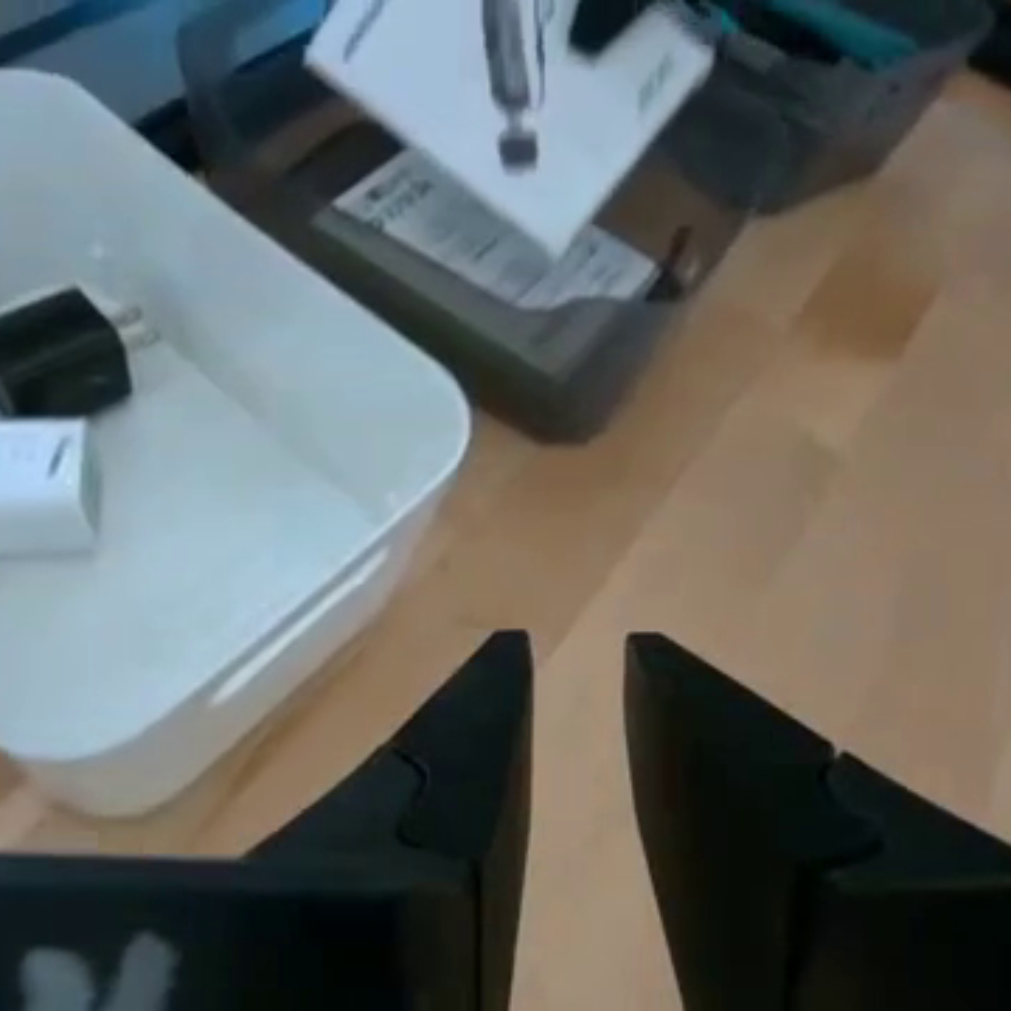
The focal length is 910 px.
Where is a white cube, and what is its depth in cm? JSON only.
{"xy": [15, 487], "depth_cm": 25.2}
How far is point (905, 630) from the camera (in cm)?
32.3
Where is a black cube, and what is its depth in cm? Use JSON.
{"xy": [51, 346], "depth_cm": 27.8}
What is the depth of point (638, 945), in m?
0.248
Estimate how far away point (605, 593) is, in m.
0.309
